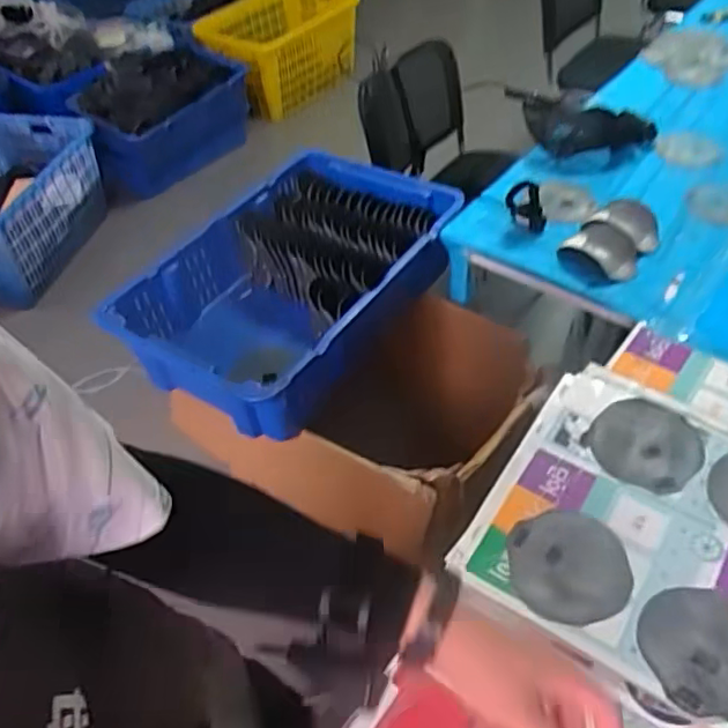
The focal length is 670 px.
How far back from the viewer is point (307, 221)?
1468 millimetres

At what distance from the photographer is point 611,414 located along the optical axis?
3.257ft

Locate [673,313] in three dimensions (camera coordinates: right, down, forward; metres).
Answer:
(0.534, -0.087, 1.157)

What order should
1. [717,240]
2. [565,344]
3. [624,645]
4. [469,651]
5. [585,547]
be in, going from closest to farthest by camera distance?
[469,651] → [624,645] → [585,547] → [717,240] → [565,344]

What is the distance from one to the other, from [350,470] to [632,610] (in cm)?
54.5

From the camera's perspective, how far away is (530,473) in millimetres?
923

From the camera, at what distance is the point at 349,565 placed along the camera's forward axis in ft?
1.557

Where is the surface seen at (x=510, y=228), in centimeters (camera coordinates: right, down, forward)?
(29.8, -27.7, 136.7)

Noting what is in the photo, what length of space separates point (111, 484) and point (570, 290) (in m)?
1.048

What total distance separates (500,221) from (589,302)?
0.275m

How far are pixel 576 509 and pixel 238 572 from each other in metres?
0.558

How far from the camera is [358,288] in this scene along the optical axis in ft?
4.319

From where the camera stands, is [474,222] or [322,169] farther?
[322,169]

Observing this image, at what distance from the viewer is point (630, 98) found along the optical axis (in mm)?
1744

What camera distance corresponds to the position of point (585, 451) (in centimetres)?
95.8

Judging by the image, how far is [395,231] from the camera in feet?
4.622

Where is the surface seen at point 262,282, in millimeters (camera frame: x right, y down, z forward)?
(-226, -182, 1497)

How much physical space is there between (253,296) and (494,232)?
0.548m

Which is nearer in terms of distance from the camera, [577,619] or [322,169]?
[577,619]

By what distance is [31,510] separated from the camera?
1.084 feet

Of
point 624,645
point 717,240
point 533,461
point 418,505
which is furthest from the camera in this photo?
point 717,240

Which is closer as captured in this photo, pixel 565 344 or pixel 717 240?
pixel 717 240

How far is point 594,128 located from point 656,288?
0.549 metres
